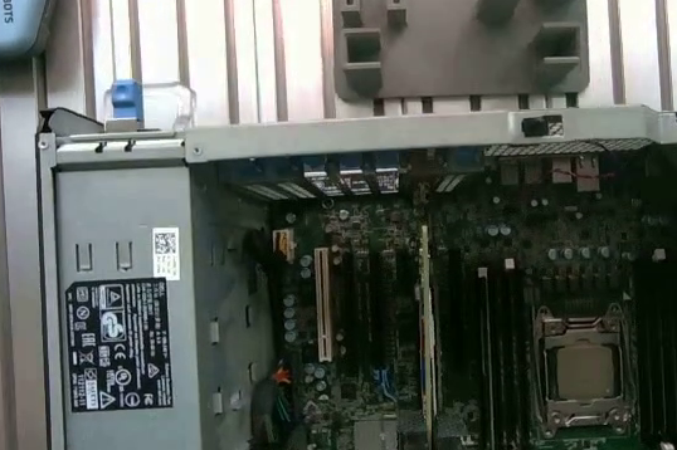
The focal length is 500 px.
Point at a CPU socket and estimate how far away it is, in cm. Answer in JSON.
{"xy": [584, 389], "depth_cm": 38.2}
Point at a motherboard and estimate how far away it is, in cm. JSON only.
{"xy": [545, 357], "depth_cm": 38.4}
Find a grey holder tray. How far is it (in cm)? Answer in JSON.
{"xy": [442, 15], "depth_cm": 40.4}
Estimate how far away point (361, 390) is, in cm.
38.9
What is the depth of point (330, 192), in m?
0.362
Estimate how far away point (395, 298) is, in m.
0.389
